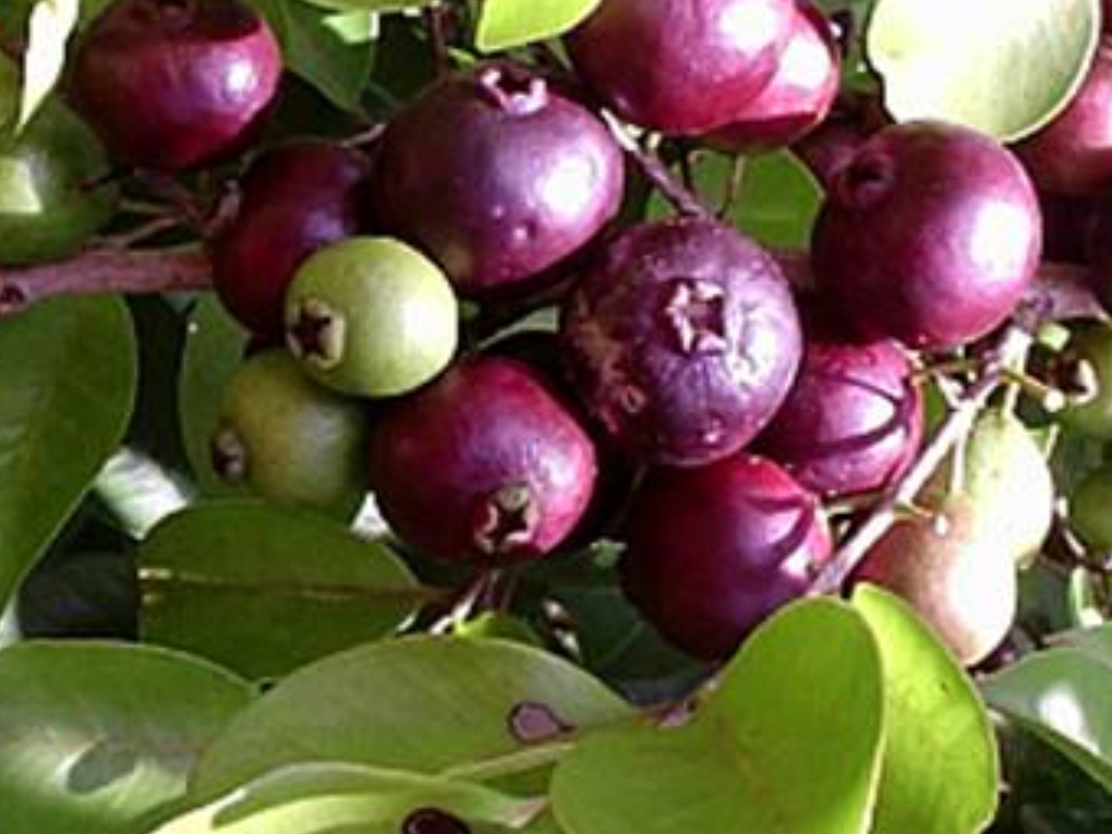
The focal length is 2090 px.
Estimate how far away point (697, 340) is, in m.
0.220
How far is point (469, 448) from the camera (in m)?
0.225
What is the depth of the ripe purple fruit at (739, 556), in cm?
23.0
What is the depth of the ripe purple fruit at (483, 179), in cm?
22.3
